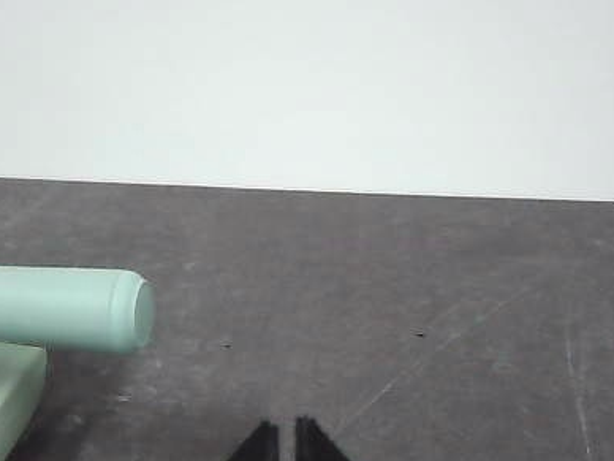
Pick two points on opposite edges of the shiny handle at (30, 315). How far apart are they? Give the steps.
Physical size ≈ 2.7 cm
Endpoints: (29, 342), (32, 268)
Apparent size = √((32 − 29)² + (342 − 268)²) = 74 px
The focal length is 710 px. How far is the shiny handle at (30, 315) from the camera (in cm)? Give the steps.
Distance = focal length × physical size / apparent size = 710 × 2.7 / 74 = 25.9 cm
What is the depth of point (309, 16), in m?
0.665
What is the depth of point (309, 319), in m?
0.485
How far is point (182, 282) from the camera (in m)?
0.530
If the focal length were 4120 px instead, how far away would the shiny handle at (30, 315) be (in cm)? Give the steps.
Distance = focal length × physical size / apparent size = 4120 × 2.7 / 74 = 150.3 cm
